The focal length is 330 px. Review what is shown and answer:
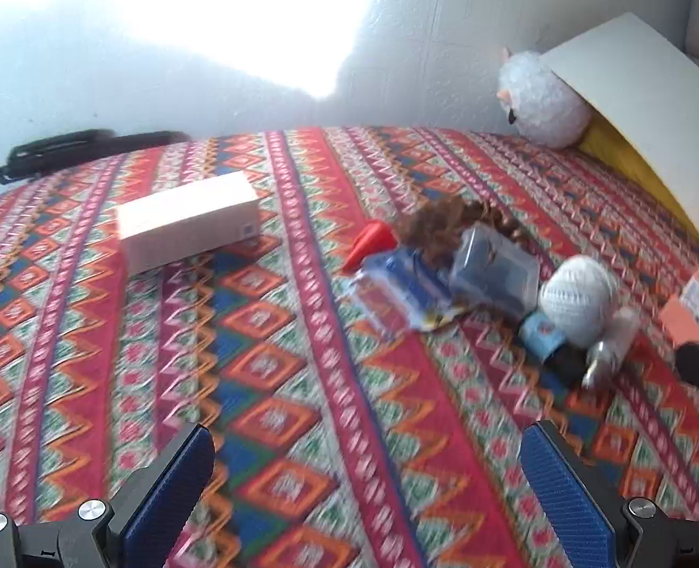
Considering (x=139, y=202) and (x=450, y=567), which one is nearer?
(x=450, y=567)

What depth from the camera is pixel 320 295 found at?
0.245m

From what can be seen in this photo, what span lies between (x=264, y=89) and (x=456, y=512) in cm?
60.5

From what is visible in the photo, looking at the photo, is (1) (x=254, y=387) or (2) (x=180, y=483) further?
(1) (x=254, y=387)

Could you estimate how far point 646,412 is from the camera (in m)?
0.167

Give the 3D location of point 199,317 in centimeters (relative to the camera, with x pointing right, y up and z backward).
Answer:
(-10.5, -2.2, -22.2)

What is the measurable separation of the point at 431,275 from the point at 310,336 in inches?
3.85

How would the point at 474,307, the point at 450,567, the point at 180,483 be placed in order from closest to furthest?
the point at 180,483
the point at 450,567
the point at 474,307

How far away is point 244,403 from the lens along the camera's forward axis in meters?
0.179

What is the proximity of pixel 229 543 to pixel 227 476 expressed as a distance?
0.119ft

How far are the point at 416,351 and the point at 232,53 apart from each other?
20.88 inches

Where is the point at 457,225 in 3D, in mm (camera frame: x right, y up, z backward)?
(85, 47, -261)

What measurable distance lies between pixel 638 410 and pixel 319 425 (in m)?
0.227

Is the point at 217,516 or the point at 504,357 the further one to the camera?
the point at 504,357

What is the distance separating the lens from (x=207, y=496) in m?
0.137

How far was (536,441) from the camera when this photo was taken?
0.269 ft

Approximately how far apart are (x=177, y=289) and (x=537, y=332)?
0.866ft

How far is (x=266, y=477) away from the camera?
14.9cm

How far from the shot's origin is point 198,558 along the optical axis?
112 mm

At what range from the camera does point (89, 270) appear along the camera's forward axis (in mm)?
247

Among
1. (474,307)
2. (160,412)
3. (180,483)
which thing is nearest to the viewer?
(180,483)

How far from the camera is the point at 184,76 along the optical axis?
438 millimetres

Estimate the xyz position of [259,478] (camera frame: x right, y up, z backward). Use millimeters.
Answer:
(-47, -97, -147)
